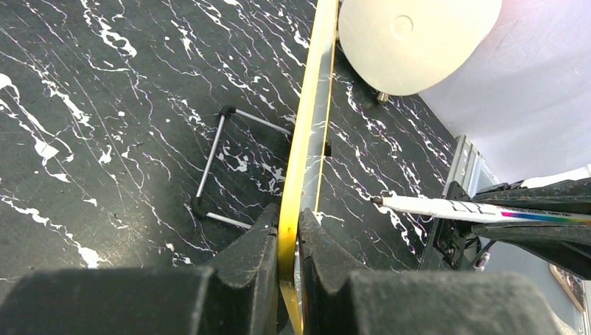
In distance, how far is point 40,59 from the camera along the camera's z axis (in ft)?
1.04

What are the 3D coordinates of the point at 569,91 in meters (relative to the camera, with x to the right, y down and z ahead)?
(0.567, -0.157, 0.656)

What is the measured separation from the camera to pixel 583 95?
2.132ft

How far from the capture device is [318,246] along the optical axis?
93mm

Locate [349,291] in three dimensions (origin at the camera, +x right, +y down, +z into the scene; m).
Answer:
(0.006, 0.013, 0.034)

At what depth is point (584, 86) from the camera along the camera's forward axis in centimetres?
64.1

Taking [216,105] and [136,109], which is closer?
[136,109]

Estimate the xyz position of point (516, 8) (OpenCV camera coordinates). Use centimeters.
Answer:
(42.6, -30.6, 61.5)

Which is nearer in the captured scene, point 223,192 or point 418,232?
point 223,192

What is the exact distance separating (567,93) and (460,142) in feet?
0.74

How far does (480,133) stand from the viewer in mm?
801

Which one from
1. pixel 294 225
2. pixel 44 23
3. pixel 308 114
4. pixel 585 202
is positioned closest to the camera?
pixel 294 225

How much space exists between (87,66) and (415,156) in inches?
22.41

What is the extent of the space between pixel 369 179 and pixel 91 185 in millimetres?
398

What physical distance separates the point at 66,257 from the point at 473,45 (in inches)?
23.01

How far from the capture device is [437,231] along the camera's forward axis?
1.897 feet

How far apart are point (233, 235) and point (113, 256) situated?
0.12 meters

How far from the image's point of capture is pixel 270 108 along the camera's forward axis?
18.64 inches

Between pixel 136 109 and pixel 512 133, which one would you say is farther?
pixel 512 133

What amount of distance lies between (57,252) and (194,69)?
265mm

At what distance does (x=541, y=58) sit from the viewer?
0.65 meters

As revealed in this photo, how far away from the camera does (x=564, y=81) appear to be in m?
0.65

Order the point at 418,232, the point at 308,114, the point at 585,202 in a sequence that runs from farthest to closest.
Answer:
the point at 418,232 > the point at 585,202 > the point at 308,114
